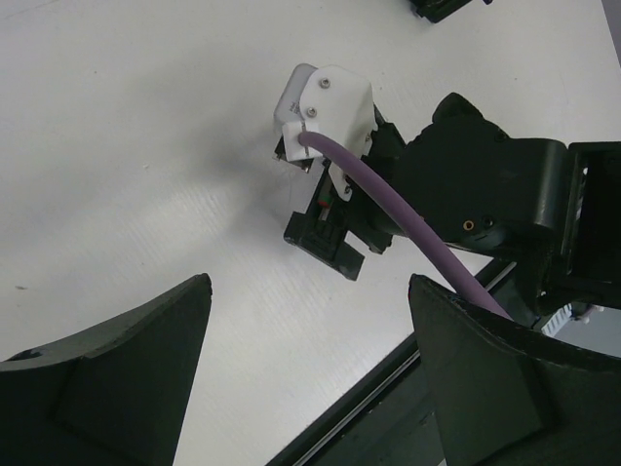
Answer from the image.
The distance between the camera and point [179, 246] comes out to 34 cm.
The straight-line distance between point [123, 129] and point [194, 250] is 12 cm.
Along the camera's viewing axis, point [421, 160] is 18 cm out.
From the lens, point [99, 267] is about 31 cm away.
Of point [194, 250] and point [590, 245], the shallower in depth is point [590, 245].
Relative to the camera, point [330, 204] sits at a depth of 26 cm.
